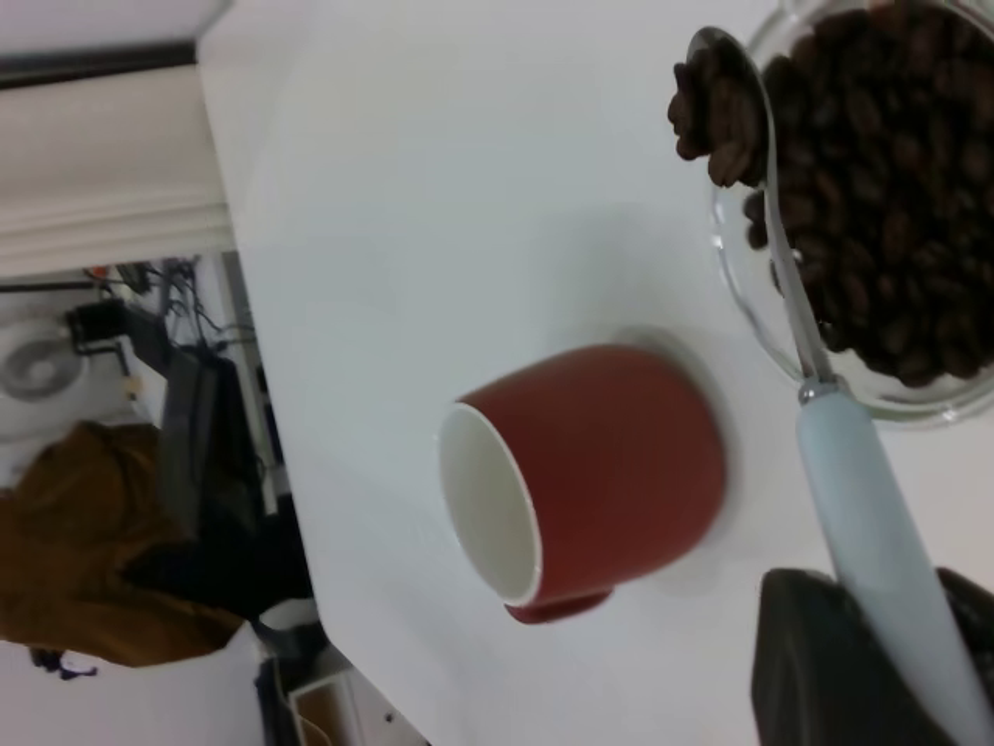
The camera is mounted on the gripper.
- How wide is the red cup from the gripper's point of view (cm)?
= 11.1
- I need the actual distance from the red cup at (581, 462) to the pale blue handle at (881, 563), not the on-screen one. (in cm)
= 21.8
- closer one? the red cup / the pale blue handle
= pale blue handle
